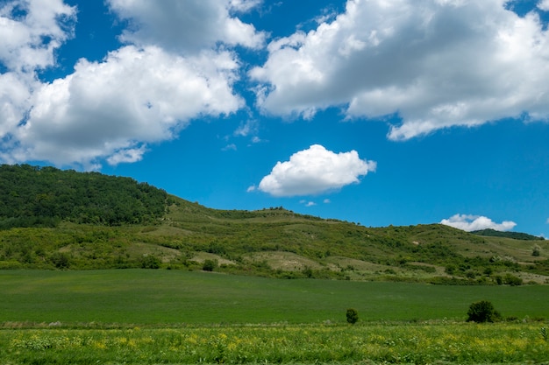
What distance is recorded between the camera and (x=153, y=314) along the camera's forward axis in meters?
56.7

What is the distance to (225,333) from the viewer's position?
29875mm

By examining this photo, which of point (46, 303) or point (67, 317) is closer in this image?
point (67, 317)

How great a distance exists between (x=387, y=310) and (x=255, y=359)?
5156 cm

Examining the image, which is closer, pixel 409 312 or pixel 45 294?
pixel 409 312

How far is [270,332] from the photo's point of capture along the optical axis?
102 feet

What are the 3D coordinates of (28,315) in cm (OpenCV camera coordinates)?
(-3326, 1802, 5291)

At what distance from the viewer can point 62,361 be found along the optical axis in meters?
18.8

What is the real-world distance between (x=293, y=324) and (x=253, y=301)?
1043 inches

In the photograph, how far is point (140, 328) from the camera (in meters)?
39.2

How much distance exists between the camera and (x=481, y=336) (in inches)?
1016

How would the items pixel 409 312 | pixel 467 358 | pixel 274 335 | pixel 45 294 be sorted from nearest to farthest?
pixel 467 358
pixel 274 335
pixel 409 312
pixel 45 294

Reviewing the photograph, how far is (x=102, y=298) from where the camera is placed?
71188 millimetres

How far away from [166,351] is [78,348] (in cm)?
490

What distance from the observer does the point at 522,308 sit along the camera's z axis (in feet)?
221

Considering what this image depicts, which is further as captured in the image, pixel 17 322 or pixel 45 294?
pixel 45 294

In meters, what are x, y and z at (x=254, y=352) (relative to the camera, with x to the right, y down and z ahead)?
(-1.03, 8.91, 20.50)

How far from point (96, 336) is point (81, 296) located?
52.4m

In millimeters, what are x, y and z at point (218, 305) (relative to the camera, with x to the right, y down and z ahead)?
(-9712, 21412, 68250)

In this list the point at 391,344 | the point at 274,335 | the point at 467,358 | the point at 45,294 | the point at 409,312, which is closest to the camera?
the point at 467,358

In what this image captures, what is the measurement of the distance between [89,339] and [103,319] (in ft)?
97.7

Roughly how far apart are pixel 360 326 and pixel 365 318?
1306cm

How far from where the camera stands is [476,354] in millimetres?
19375
